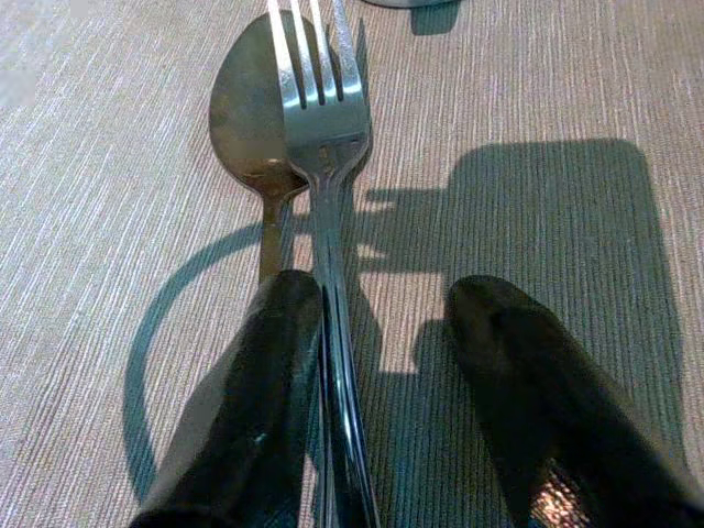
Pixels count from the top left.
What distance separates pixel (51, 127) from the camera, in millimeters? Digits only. 163
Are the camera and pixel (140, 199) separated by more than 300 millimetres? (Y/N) N.
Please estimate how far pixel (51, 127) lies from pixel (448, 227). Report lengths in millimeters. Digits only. 149
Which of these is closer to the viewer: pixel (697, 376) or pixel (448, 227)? pixel (697, 376)
